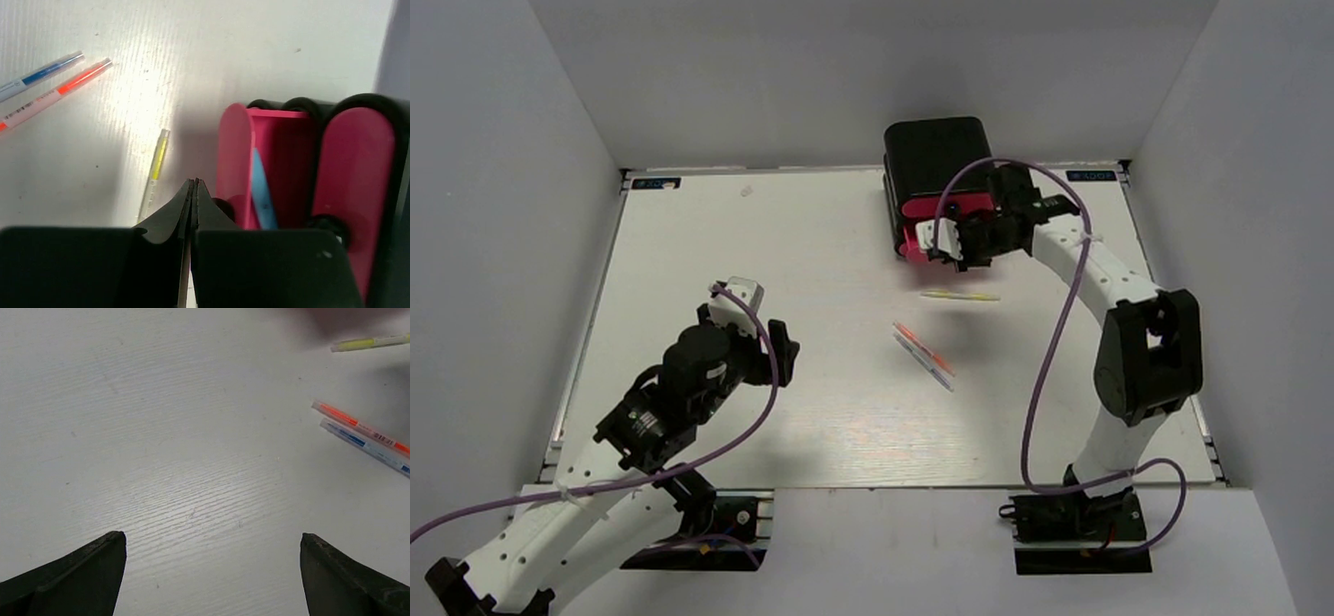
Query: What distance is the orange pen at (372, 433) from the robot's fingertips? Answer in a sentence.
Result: The Euclidean distance from the gripper fingertips to the orange pen at (372, 433) is 0.316m.
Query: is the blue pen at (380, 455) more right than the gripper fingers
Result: yes
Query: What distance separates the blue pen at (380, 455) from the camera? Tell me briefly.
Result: The depth at the blue pen at (380, 455) is 0.390m.
